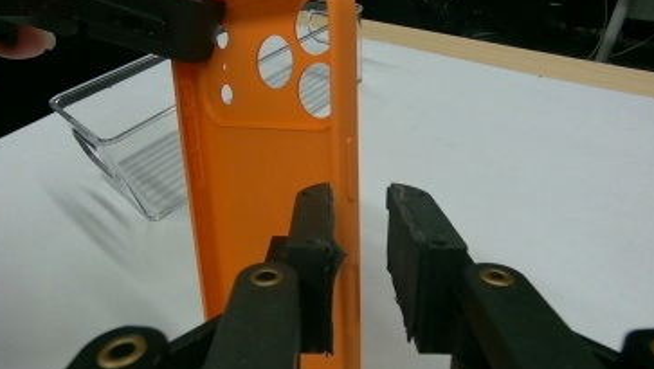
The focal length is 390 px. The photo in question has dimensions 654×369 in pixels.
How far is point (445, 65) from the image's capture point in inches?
16.22

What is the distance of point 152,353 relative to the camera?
0.055 meters

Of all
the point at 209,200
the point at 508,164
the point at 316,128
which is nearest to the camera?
the point at 316,128

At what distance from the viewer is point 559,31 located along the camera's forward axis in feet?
5.485

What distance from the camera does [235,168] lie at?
0.479ft

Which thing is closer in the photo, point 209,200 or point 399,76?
point 209,200

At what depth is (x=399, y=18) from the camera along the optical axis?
1.584 metres

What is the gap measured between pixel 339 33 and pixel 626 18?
1.678 metres

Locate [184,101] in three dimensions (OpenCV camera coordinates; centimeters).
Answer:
(-5.1, -3.0, 14.1)

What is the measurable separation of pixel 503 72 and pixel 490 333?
1.284 ft

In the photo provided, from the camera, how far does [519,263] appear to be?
0.738 ft

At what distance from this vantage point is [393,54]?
443 millimetres

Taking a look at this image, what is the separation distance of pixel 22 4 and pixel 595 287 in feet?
0.896

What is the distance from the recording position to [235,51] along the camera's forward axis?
5.26 inches

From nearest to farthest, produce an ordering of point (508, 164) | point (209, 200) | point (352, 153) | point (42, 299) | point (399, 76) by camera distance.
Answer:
1. point (352, 153)
2. point (209, 200)
3. point (42, 299)
4. point (508, 164)
5. point (399, 76)

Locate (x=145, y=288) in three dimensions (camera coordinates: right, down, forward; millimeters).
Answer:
(-112, 65, 240)

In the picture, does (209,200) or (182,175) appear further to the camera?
(182,175)

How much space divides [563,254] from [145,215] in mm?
279

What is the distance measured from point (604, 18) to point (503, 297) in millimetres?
1965

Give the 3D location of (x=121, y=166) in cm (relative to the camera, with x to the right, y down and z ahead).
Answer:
(-13.6, -1.2, 25.9)

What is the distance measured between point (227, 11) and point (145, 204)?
0.650ft

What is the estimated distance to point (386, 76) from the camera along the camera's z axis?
40.8cm

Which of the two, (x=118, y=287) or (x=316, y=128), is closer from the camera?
(x=316, y=128)
